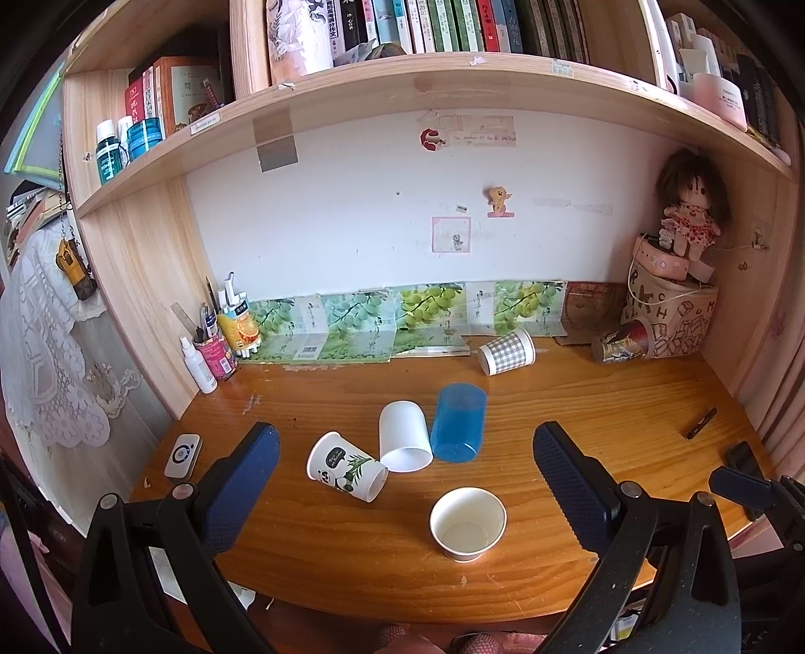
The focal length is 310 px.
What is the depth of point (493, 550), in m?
0.28
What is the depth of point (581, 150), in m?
0.41
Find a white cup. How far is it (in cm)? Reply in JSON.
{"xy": [468, 518], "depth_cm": 28.8}
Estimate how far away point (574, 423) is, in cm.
40.4
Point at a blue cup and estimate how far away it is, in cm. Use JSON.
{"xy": [457, 434], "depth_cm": 36.9}
